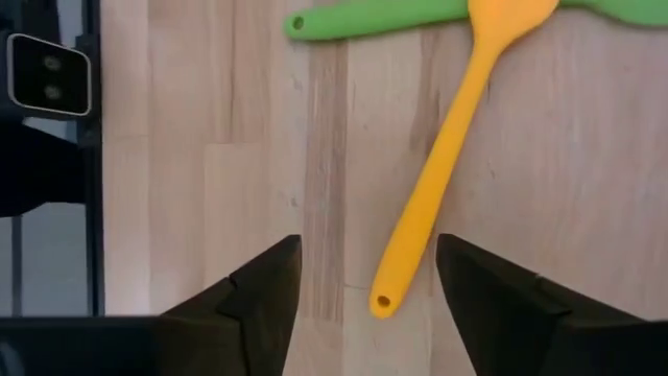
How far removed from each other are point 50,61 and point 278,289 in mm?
240

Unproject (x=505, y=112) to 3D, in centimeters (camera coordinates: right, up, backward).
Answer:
(7.9, 3.7, -15.7)

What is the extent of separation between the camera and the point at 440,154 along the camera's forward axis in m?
0.157

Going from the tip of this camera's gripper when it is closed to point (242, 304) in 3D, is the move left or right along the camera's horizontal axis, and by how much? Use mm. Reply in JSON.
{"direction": "left", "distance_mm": 28}

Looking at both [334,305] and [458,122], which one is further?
[334,305]

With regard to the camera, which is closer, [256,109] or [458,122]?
[458,122]

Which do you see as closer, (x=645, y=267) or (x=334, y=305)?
(x=645, y=267)

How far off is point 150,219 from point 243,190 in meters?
0.079

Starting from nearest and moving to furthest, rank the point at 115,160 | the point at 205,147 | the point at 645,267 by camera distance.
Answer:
the point at 645,267 < the point at 205,147 < the point at 115,160

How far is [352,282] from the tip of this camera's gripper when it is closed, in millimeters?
83

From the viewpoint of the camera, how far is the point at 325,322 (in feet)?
0.626

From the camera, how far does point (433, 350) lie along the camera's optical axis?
0.171 meters

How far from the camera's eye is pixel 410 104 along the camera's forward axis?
172mm

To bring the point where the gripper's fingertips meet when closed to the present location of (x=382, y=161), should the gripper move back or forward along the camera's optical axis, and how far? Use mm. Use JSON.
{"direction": "forward", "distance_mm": 69}

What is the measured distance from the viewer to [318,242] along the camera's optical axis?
0.630 feet

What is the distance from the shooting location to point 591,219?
0.148 metres

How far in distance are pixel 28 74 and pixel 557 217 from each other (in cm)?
30.3

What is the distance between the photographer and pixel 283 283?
0.268 ft

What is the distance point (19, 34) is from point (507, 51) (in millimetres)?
272

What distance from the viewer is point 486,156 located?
160mm

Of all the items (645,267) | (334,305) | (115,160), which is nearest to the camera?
(645,267)

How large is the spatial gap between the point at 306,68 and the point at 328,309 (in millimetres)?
136

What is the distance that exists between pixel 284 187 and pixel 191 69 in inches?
3.90

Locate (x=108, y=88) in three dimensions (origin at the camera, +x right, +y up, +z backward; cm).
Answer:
(-16.3, 7.3, -23.9)

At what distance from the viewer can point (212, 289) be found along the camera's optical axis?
6.8 cm

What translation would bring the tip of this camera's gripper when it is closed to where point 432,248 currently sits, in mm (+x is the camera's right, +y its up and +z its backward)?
(38, -10, -61)

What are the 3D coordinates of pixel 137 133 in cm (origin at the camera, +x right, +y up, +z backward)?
(-13.7, 4.0, -23.1)
